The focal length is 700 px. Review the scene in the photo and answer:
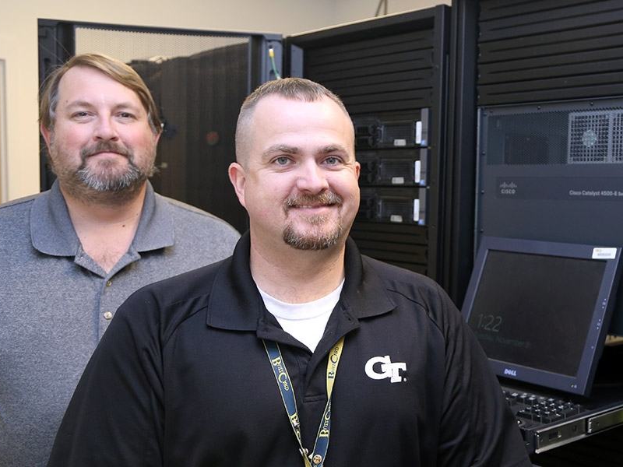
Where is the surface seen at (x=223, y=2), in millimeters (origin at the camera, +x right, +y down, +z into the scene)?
(-516, -1349, 4113)

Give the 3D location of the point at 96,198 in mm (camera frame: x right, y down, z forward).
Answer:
(-503, -83, 1656)

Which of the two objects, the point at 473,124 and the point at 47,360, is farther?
the point at 473,124

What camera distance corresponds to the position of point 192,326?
1.16 meters

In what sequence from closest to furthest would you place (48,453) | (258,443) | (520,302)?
(258,443) → (48,453) → (520,302)

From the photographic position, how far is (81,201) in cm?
168

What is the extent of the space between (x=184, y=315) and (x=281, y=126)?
0.35 metres

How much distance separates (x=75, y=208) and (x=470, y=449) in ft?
3.51

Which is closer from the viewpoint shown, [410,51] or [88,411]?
[88,411]

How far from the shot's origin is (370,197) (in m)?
2.25

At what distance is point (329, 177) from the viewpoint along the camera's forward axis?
1157 mm

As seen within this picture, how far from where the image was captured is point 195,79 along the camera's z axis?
220 centimetres

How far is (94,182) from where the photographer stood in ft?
5.34

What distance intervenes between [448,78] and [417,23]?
0.19m

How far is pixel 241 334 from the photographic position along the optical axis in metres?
1.15

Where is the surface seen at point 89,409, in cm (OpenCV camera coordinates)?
(-36, 29, 116)

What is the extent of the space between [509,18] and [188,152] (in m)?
1.03

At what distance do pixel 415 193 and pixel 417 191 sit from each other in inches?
0.5

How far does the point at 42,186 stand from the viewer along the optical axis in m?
2.05

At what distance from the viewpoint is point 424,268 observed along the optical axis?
2091mm

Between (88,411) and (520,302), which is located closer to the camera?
(88,411)

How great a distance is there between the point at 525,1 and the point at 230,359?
1295mm

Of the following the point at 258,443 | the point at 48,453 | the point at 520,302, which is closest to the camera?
the point at 258,443
